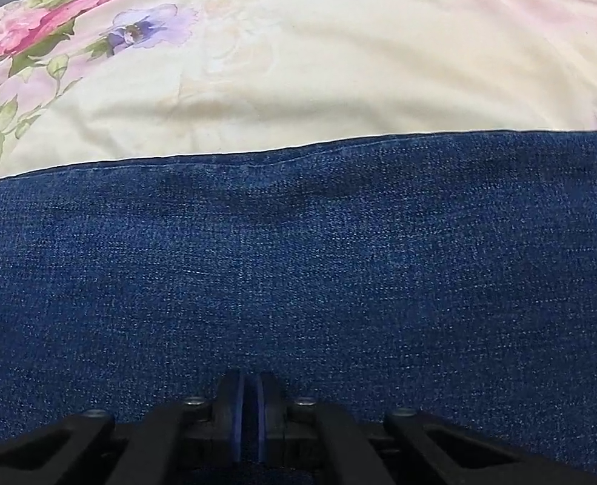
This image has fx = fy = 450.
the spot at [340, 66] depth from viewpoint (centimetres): 23.5
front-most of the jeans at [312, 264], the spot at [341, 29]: jeans at [312, 264]
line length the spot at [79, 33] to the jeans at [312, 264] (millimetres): 318
